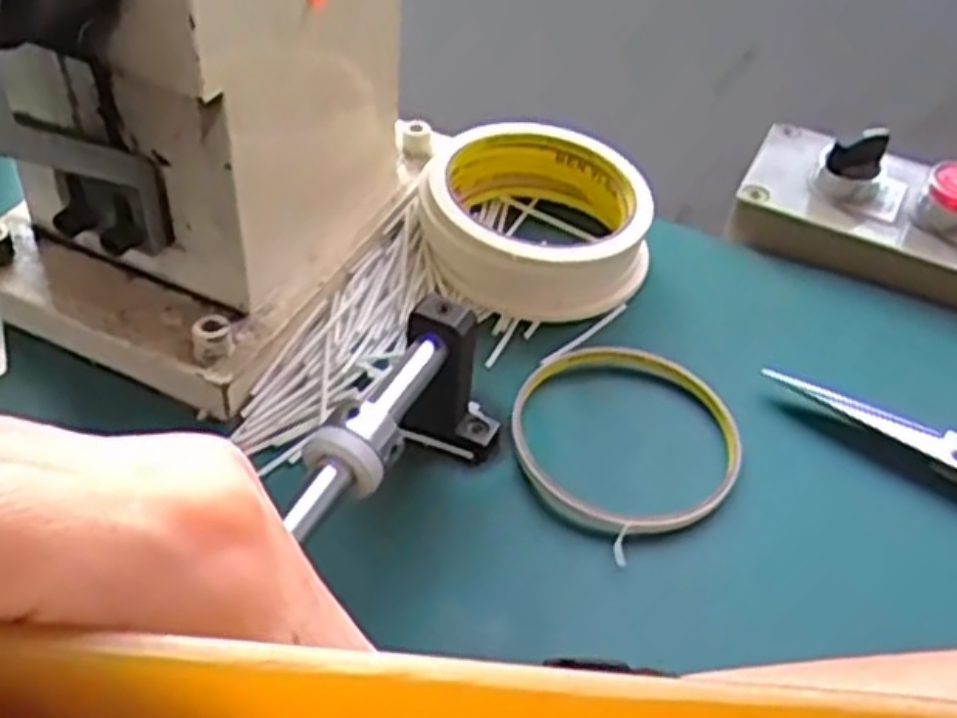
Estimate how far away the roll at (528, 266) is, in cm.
42.6
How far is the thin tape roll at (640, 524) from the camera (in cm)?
36.6
